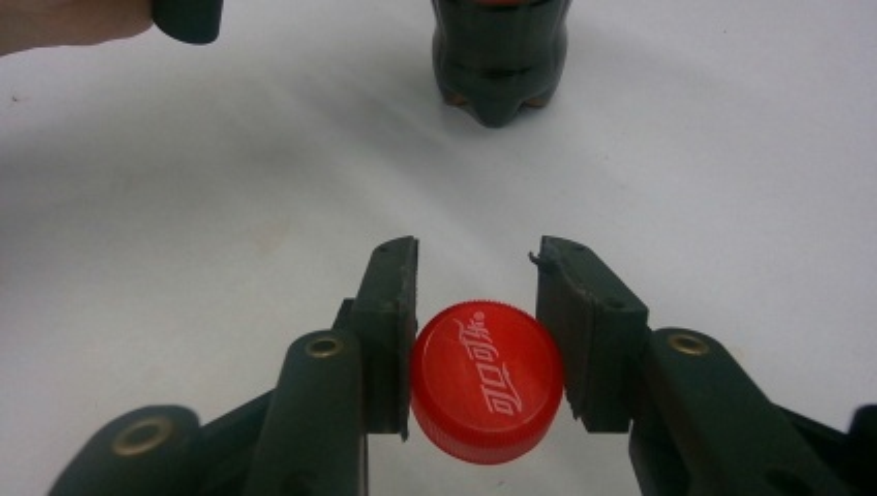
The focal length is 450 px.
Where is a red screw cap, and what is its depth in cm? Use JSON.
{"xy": [487, 379], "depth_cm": 7.0}
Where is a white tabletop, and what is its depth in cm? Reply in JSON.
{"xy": [207, 207], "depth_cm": 21.0}
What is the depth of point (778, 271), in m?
0.169
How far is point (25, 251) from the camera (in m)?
0.206
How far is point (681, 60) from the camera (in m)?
0.231
